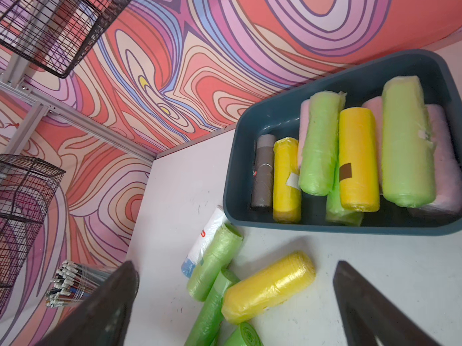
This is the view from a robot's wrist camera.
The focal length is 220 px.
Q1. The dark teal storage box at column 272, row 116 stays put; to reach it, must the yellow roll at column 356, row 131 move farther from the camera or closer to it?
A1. farther

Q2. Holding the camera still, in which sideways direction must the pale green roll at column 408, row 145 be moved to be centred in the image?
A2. left

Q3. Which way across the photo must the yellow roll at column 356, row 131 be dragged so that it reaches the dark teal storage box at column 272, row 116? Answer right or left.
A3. left

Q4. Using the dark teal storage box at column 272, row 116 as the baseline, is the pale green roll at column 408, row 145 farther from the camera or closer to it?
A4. closer

